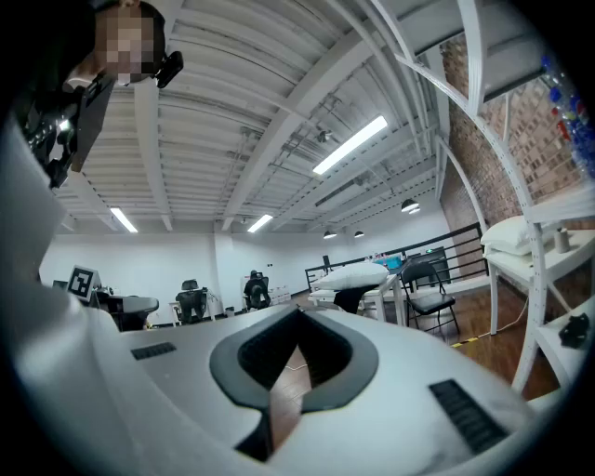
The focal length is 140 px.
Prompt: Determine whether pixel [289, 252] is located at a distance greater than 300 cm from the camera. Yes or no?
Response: yes

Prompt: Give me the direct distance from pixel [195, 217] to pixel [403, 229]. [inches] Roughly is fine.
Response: roughly 286 in

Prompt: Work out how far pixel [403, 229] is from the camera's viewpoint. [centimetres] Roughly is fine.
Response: It's about 479 cm away.

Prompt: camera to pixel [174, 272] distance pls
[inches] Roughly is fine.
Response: Looks like 122 in.

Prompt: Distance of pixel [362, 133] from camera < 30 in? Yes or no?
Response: no

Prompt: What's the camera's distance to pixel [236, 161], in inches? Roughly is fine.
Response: 84 in from the camera.

